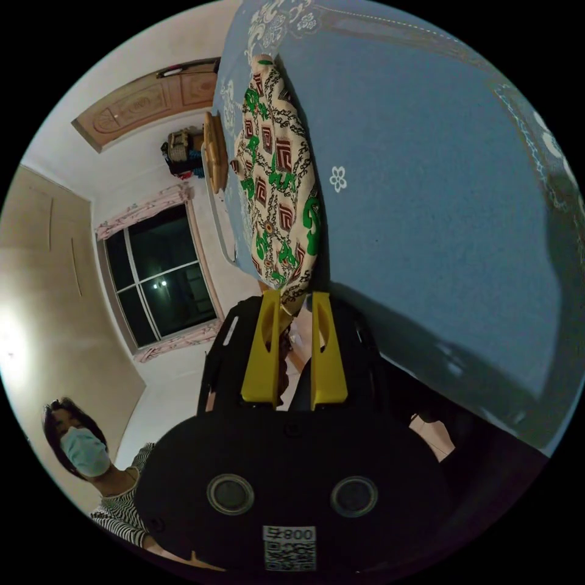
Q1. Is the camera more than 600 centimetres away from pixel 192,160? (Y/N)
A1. N

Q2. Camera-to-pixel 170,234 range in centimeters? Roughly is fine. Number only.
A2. 336

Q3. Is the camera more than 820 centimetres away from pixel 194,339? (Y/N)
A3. N

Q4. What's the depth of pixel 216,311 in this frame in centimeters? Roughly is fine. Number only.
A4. 415

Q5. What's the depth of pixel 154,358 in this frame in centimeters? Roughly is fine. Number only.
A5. 334

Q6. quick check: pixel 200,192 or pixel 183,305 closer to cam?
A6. pixel 200,192

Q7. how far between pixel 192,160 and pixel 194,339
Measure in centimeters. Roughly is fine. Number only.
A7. 405

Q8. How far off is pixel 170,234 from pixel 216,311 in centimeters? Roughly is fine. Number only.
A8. 228

